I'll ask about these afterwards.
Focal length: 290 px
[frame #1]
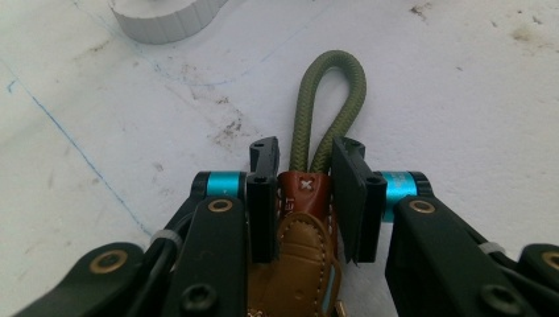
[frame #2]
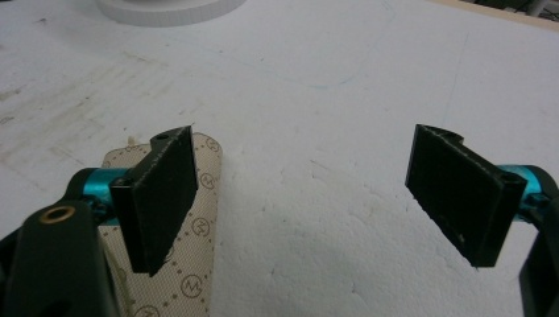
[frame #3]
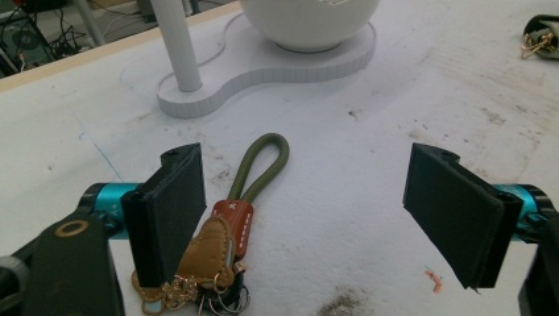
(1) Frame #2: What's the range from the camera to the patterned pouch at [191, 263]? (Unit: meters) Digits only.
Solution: 0.112
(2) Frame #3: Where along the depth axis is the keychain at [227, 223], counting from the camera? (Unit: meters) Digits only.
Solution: 0.149
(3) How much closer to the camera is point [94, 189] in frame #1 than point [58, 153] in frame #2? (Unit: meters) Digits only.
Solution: 0.056
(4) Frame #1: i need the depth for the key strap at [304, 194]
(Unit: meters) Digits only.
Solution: 0.092
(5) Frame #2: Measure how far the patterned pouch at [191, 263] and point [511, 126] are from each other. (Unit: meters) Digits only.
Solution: 0.215
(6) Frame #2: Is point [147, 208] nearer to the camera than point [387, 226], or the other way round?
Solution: point [147, 208]
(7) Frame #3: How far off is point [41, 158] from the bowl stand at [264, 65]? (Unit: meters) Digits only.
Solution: 0.193
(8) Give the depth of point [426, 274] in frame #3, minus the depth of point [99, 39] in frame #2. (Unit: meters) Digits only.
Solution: -0.106
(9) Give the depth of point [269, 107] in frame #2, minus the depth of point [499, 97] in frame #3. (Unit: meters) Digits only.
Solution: -0.051
